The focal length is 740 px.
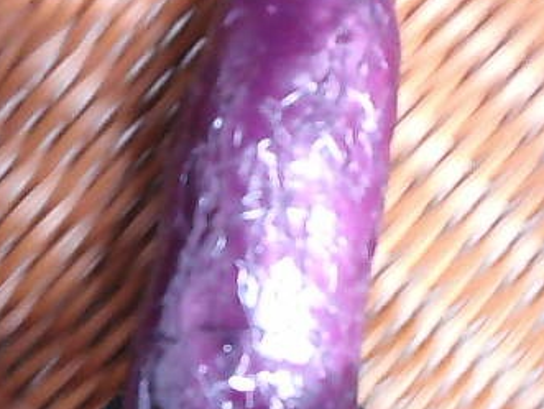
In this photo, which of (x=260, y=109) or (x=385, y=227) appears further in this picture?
(x=385, y=227)

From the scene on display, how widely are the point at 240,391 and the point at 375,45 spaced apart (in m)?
0.056

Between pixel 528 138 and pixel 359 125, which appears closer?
pixel 359 125

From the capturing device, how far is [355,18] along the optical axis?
0.376 feet

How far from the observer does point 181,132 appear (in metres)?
0.113

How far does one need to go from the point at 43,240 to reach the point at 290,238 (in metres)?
0.082

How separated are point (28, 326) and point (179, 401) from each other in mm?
81

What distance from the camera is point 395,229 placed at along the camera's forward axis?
0.169 m

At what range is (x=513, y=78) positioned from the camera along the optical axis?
16.7cm

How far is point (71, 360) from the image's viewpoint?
16.5 cm

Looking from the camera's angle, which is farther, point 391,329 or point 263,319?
point 391,329

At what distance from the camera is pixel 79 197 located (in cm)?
16.5

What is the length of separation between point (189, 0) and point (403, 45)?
47 mm

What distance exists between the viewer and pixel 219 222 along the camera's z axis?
0.337 feet

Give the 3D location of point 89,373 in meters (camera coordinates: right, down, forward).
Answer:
(-0.042, 0.039, 0.166)

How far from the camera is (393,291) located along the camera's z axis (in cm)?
16.9

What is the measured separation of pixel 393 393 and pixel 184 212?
0.283 ft

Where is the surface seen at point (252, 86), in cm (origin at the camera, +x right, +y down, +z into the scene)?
(-0.3, -1.7, 10.8)

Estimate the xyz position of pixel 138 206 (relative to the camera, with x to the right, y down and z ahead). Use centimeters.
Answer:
(-3.0, 0.0, 16.5)

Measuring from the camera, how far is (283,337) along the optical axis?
0.099m

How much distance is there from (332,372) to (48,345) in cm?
8.8
